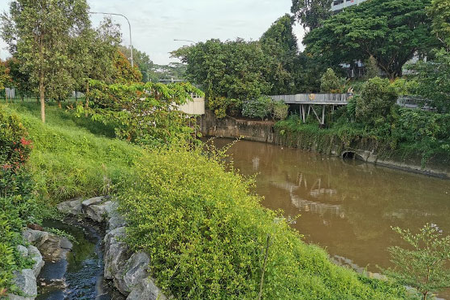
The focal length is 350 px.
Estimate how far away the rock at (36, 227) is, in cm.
773.8
